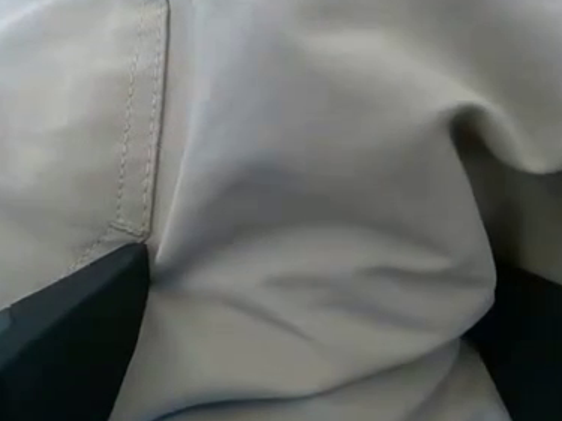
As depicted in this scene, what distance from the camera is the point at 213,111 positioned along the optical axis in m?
0.088

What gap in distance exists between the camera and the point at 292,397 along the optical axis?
8.8cm

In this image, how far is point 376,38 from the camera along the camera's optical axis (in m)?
0.084

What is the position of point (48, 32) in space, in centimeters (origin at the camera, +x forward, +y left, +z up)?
(12.2, 6.0, 4.6)

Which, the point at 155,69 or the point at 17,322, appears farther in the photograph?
the point at 155,69

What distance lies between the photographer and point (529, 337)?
0.085 m

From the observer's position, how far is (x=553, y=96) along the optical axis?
0.076 m

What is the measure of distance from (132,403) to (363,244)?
5.2 cm

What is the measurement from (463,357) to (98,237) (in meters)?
0.079

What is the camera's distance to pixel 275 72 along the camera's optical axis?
8.5 cm

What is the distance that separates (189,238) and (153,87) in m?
0.040

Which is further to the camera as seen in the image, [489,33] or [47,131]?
[47,131]

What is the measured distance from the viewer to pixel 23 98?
115mm

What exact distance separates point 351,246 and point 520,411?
42 mm

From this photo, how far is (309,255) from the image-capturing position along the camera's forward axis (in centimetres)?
8.8

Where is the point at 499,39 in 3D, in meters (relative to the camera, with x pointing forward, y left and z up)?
(0.079, -0.035, 0.027)

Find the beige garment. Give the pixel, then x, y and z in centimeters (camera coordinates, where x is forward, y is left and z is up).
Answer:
[301, 158], at (8.3, -0.3, 0.9)
